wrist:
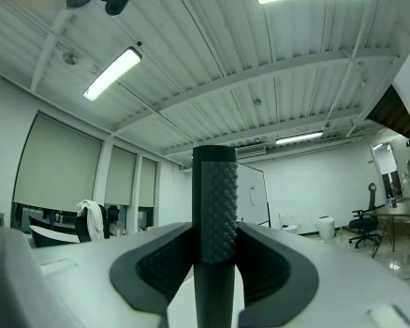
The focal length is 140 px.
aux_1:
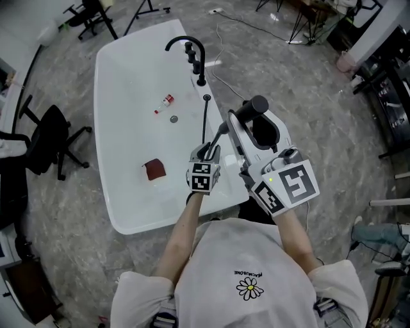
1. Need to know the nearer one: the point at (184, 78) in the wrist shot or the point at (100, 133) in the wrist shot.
The point at (184, 78) in the wrist shot
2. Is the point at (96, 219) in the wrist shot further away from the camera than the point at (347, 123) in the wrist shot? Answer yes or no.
No
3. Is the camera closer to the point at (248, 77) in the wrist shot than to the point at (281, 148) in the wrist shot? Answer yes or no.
Yes
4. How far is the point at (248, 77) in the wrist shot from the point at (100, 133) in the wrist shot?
About 335 cm
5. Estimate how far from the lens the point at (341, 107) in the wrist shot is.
About 229 cm
